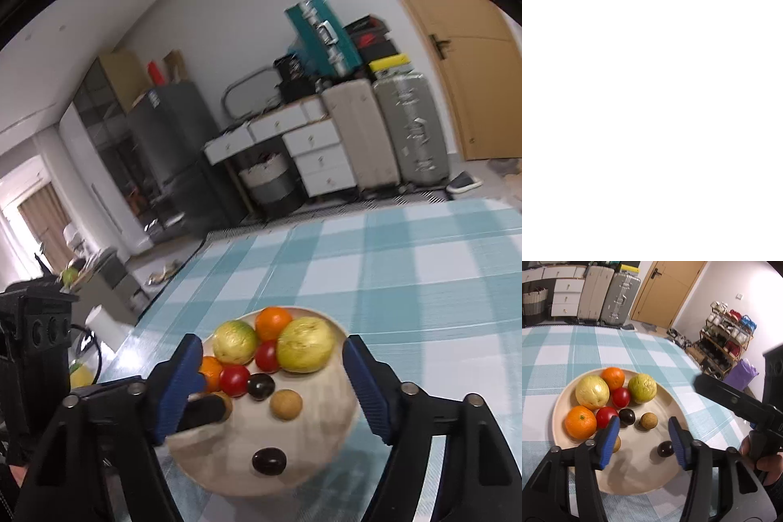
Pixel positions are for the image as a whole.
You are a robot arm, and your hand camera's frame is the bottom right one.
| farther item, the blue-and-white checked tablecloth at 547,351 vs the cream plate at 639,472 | blue-and-white checked tablecloth |
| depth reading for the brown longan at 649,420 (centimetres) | 19.6 |
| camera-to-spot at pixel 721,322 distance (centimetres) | 142.6 |
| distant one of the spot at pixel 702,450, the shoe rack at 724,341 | shoe rack at 724,341 |
